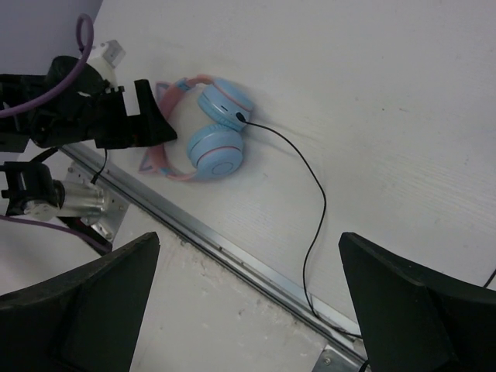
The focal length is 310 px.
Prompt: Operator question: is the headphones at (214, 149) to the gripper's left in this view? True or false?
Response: true

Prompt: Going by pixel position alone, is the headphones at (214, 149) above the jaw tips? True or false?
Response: True.

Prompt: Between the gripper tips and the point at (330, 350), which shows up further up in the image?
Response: In the image, the gripper tips appear further up.

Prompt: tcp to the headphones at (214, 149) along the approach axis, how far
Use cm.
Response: Around 24.2 centimeters forward.

